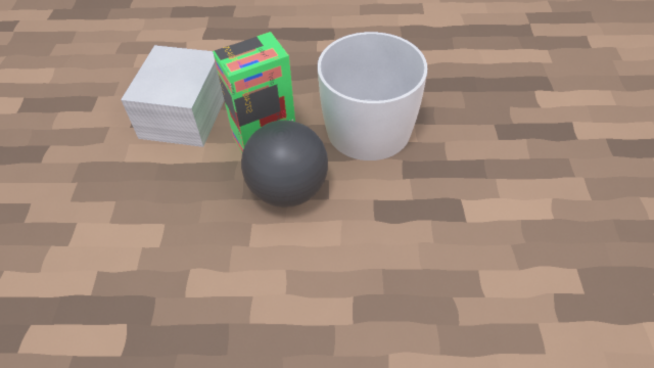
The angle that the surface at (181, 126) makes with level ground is 90°.
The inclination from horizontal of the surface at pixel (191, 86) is 0°.
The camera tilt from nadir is 38°.
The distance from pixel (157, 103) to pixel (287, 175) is 5 inches.
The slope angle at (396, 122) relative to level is 87°.
